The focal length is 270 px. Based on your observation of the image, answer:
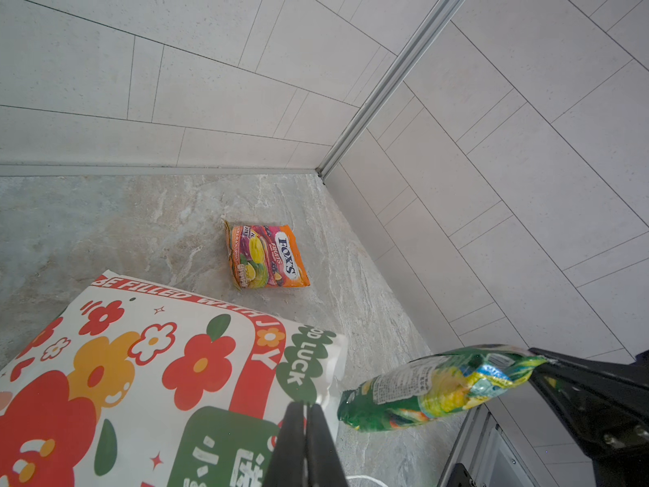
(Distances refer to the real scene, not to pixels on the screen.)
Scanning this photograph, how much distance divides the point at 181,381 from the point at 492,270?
0.694m

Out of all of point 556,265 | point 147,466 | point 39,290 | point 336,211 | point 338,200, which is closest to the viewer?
point 147,466

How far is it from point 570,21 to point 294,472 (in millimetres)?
774

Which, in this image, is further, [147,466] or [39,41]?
[39,41]

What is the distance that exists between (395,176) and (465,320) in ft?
1.302

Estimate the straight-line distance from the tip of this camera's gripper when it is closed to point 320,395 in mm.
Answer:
71

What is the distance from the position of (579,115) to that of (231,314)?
27.18 inches

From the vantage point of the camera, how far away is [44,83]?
0.328 m

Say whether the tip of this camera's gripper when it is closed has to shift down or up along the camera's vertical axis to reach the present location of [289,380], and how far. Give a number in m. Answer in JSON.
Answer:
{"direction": "down", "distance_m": 0.023}

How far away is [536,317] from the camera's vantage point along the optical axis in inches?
24.82

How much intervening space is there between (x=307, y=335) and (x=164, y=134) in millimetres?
478

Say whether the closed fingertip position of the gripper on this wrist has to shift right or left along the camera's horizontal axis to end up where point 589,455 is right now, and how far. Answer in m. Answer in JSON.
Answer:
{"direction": "right", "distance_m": 0.213}

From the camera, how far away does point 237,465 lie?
14.3 cm

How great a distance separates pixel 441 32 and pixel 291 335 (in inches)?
29.71

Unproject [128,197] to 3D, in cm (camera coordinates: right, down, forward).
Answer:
(-32.9, -7.2, 43.2)

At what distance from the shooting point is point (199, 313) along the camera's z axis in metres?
0.211

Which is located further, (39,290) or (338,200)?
(338,200)

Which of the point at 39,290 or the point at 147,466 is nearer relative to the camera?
the point at 147,466

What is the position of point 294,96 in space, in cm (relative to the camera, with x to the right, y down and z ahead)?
(-7.0, -29.6, 60.5)

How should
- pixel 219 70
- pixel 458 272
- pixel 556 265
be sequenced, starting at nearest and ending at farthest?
pixel 219 70 → pixel 556 265 → pixel 458 272

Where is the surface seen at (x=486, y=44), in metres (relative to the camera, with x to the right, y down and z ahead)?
(0.332, -0.385, 0.623)

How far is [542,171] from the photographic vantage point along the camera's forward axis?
59.5cm

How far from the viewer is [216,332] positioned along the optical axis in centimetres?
19.2

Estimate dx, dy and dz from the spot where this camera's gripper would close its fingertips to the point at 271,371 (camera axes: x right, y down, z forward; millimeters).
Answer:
(-24, 20, 75)

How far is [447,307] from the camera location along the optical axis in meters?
0.743

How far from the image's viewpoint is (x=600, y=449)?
0.715 ft

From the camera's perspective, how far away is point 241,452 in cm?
14.4
